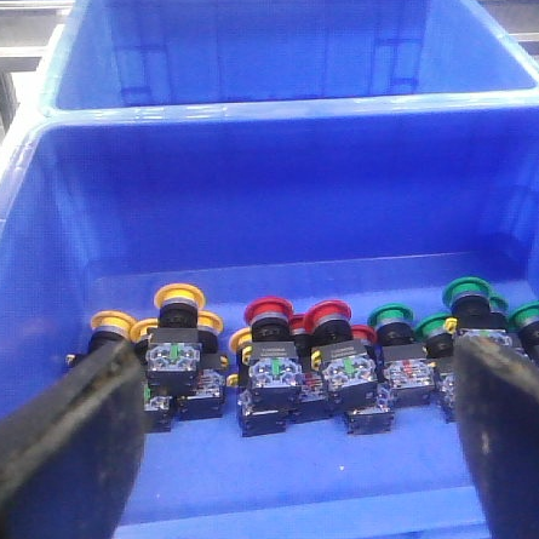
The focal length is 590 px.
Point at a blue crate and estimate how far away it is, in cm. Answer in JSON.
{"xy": [189, 44], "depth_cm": 73.1}
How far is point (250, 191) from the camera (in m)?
0.494
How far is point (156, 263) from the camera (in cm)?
53.2
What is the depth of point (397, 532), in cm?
22.8
